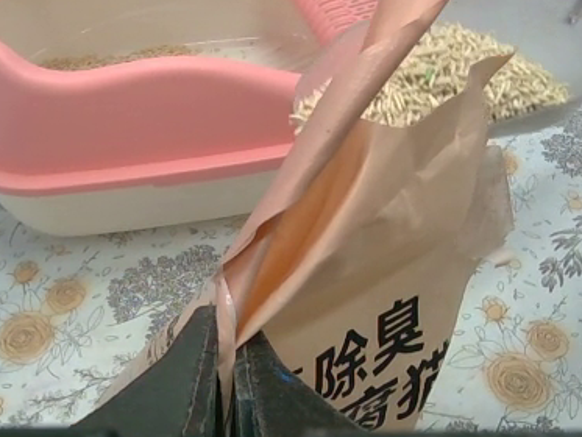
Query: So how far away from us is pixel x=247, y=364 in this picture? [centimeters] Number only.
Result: 10.7
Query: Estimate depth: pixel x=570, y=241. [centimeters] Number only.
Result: 48.7
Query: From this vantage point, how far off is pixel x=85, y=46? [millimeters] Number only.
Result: 589
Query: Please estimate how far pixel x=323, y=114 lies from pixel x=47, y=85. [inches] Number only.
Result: 10.8
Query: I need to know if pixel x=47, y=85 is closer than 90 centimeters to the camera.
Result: yes
